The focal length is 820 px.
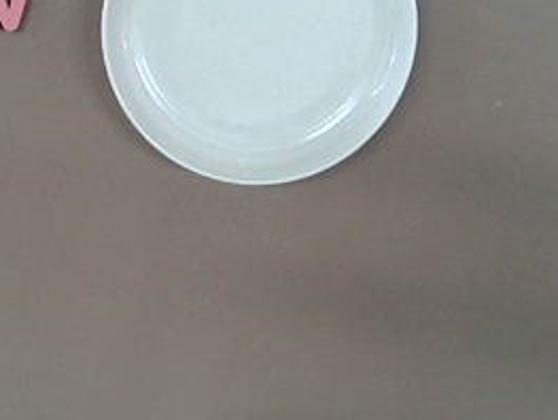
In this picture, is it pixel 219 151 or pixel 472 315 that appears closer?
pixel 219 151

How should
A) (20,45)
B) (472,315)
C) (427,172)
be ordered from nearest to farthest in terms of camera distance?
(20,45)
(427,172)
(472,315)

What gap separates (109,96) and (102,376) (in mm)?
217

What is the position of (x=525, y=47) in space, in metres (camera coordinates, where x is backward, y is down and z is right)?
(-0.551, -0.107, 0.161)

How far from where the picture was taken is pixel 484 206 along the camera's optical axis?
589 millimetres

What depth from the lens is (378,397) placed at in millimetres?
637

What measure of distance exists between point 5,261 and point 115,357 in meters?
0.110

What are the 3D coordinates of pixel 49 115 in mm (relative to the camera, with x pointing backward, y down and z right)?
(-550, -65, -157)

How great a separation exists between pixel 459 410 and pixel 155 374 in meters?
0.231

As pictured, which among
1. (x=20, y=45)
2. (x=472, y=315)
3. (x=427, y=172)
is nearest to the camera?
(x=20, y=45)

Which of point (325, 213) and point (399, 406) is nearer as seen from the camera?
point (325, 213)

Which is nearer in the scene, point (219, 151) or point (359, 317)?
point (219, 151)

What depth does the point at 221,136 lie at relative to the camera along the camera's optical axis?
55.5 cm

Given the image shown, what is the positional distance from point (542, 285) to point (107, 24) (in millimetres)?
357

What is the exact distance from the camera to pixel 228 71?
21.33 inches

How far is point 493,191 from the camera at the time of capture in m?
0.585

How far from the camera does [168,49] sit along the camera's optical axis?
1.752ft

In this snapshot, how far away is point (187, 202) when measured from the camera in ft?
1.893

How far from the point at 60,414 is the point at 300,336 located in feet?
0.644

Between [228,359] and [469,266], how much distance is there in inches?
7.46

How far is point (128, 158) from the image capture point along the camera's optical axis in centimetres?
56.4

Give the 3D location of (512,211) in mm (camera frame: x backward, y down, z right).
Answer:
(-591, 0, 162)

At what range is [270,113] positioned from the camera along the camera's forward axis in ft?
1.813
